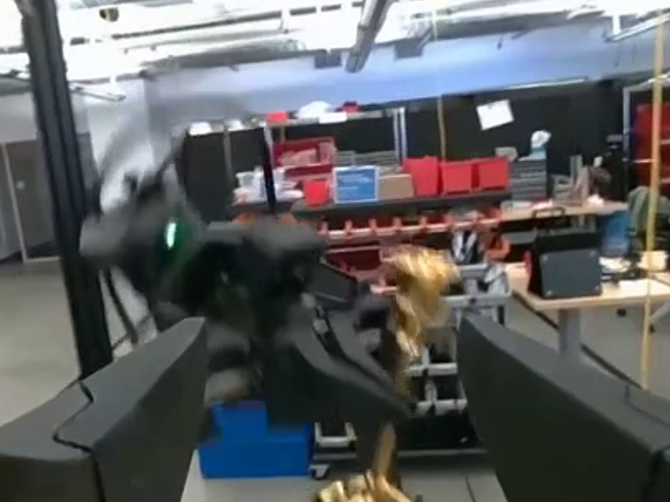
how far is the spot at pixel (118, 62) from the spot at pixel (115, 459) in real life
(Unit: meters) 5.454 m
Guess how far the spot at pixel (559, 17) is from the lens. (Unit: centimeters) 491.1 cm
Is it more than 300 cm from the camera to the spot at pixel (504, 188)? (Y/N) N
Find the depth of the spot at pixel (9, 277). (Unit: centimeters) 563.4 cm
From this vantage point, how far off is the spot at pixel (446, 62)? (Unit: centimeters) 502.4 cm
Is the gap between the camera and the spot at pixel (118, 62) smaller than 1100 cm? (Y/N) Y
